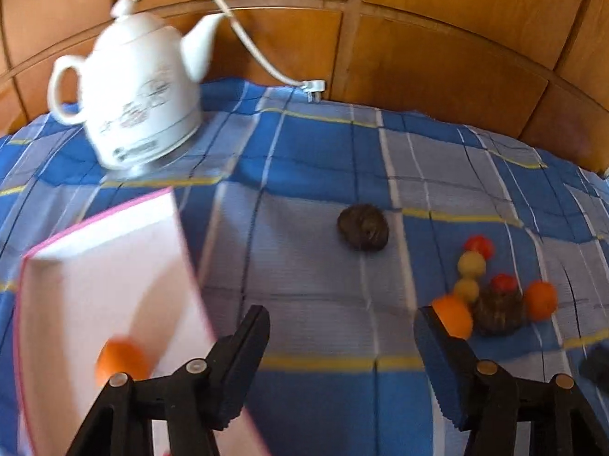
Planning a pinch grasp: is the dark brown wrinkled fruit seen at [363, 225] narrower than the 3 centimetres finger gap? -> Nope
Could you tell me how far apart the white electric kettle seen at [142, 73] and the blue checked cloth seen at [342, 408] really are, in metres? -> About 0.327 metres
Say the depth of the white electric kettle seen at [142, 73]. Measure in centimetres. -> About 18.5 centimetres
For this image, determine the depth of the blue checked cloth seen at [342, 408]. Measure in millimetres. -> About 159 millimetres
